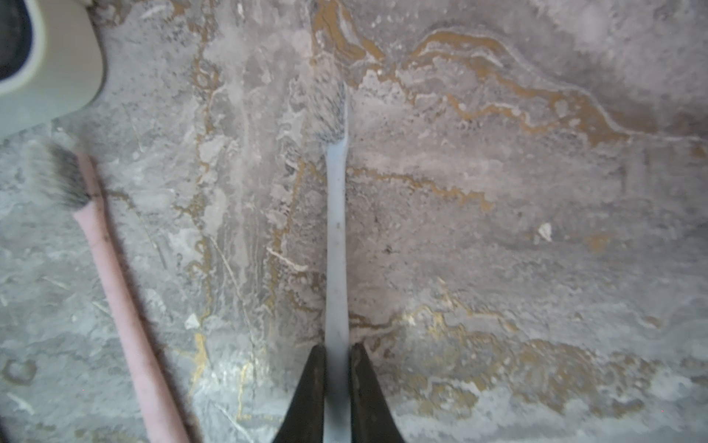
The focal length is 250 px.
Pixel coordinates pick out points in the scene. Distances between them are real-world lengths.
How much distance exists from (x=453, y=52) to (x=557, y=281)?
90mm

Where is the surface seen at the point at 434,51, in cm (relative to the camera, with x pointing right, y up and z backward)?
(3.5, 5.7, -9.0)

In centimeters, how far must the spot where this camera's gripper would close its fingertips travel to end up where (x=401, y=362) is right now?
2.4

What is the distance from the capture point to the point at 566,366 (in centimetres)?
9.8

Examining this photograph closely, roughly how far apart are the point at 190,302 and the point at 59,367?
0.06m

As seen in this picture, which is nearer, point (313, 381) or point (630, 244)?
point (313, 381)

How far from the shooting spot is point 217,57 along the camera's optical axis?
0.09 metres

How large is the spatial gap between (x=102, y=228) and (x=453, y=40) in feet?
0.48

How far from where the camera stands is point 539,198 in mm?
94

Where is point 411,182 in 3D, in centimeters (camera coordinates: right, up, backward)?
(2.7, 1.3, -9.4)

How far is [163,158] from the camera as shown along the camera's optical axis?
93mm

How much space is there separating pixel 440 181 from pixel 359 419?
7.5 centimetres

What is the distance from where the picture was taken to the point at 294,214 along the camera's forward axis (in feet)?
0.31

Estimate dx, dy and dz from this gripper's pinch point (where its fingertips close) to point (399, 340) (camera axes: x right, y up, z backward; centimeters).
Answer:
(2.3, 0.5, -0.3)

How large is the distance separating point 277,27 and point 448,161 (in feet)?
0.26

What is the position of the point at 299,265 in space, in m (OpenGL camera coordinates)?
(-0.015, -0.017, -0.096)

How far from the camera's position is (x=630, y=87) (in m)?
0.09

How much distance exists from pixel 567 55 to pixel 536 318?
0.302 ft

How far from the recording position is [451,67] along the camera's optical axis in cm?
9.1

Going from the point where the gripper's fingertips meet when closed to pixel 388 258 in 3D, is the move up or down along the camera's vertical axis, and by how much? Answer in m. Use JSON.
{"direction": "up", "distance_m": 0.036}

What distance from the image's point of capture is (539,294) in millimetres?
96

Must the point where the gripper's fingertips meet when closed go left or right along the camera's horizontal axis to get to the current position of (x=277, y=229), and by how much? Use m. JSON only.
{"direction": "left", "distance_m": 0.025}

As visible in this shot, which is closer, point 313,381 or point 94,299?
point 313,381

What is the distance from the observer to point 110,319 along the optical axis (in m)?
0.10
